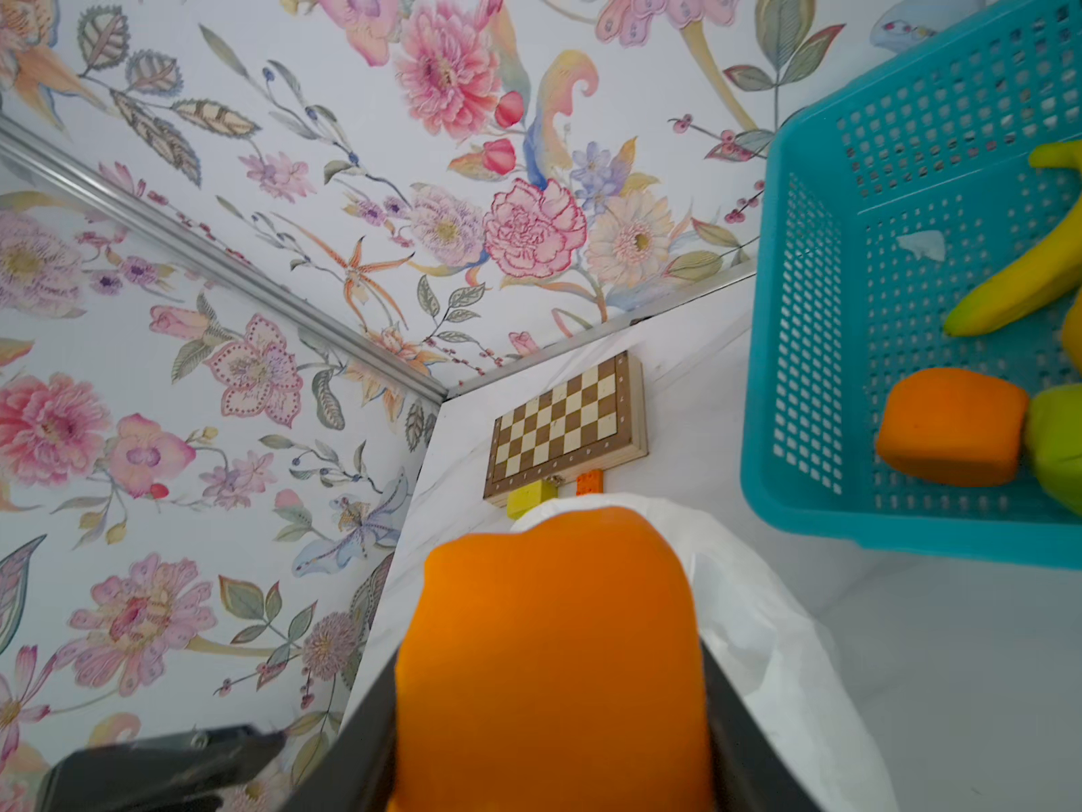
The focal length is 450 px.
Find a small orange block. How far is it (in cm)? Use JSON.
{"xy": [954, 413], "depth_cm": 25.9}
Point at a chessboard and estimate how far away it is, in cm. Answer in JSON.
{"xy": [575, 430], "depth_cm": 54.4}
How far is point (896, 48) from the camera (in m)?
0.365
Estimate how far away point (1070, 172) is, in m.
0.328
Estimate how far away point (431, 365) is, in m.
0.899
